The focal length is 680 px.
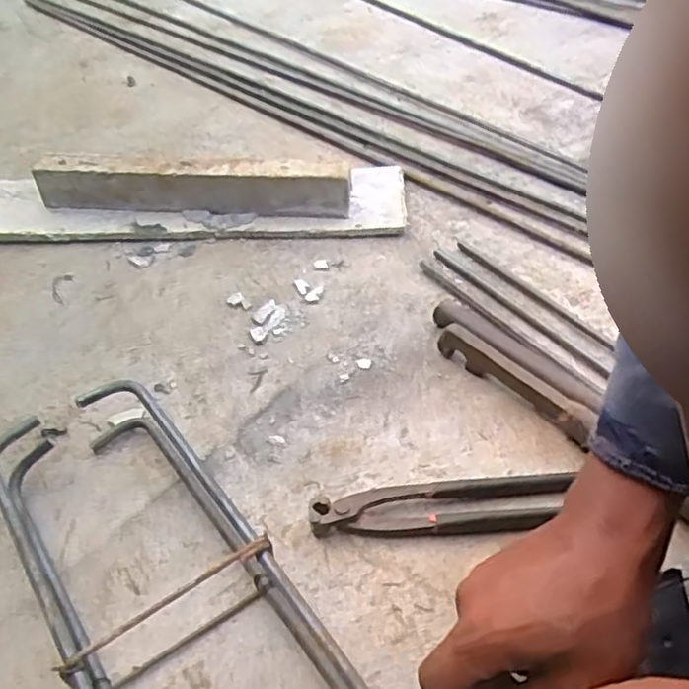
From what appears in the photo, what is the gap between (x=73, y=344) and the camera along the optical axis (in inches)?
28.09

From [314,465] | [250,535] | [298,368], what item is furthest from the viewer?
[298,368]

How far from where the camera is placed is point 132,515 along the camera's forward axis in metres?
0.557

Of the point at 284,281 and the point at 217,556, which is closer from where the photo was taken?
the point at 217,556

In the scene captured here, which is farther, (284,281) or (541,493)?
(284,281)

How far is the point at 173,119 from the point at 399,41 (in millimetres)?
436

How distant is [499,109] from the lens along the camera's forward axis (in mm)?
1040

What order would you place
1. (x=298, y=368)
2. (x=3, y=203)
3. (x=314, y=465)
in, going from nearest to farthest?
(x=314, y=465), (x=298, y=368), (x=3, y=203)

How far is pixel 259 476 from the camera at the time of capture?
22.91 inches

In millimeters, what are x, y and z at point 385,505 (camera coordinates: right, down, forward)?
(33, 129, 546)

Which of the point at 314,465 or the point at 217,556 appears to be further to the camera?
the point at 314,465

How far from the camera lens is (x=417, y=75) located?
3.702 ft

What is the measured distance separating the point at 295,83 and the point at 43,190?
0.459 meters

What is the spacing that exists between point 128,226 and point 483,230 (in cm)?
43.0

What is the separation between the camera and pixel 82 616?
0.503 metres

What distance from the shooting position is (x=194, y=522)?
547mm

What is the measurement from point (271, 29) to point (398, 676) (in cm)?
118.9

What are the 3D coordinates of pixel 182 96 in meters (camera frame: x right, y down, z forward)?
(-0.275, -0.420, 1.155)

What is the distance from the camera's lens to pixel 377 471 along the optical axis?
57.9 centimetres

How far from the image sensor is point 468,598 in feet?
1.198

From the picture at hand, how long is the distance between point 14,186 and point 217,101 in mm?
337

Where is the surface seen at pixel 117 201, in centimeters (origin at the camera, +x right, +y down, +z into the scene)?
(-28.4, -17.9, 85.7)

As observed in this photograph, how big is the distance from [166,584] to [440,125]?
0.750m
